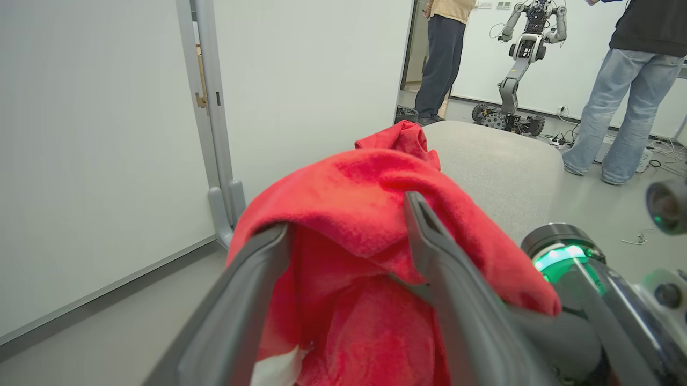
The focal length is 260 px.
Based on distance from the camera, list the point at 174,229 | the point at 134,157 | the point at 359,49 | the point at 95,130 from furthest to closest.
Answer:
the point at 359,49 → the point at 174,229 → the point at 134,157 → the point at 95,130

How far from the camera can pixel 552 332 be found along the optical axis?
0.293 ft

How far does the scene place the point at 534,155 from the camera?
85.8cm

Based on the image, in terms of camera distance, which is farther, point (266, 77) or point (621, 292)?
point (266, 77)

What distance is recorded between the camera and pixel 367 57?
3.676ft

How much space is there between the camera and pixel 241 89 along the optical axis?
2.389 ft

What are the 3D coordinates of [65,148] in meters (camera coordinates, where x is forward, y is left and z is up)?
(0.480, 0.537, 0.067)

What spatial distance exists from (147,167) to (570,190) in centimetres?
199.9

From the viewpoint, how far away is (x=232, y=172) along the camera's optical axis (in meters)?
0.79

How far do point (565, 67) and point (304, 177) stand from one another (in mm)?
3935

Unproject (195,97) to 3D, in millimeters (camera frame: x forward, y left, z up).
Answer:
(644, 365, 211)

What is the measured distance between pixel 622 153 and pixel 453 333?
2141 mm

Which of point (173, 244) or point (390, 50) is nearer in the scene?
point (173, 244)

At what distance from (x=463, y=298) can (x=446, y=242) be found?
0.66 inches

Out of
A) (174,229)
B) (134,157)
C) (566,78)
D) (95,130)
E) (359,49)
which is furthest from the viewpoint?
(566,78)

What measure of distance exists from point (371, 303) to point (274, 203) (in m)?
0.06

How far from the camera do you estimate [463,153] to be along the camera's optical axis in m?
0.79

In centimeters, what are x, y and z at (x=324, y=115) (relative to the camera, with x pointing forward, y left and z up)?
(102.9, 7.4, 26.5)

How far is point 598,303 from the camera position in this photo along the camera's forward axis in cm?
10.2

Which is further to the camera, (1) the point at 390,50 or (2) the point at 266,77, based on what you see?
(1) the point at 390,50

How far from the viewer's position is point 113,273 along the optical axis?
24.37 inches

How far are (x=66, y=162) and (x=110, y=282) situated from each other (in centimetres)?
31.3

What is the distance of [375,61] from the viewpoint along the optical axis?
118.1cm
